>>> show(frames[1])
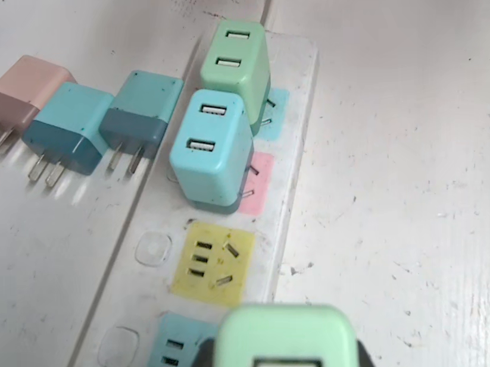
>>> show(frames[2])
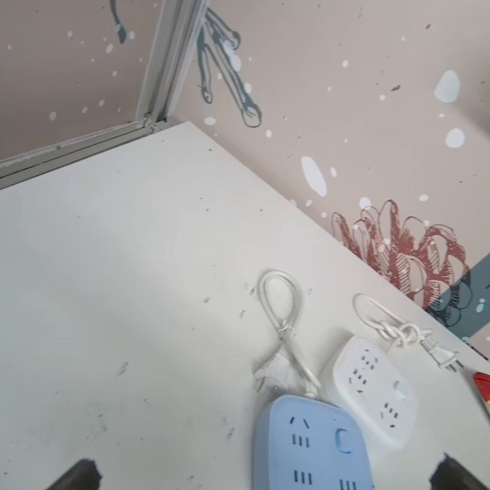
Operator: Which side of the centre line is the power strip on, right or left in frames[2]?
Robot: Right.
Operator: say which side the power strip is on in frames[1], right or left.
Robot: Left.
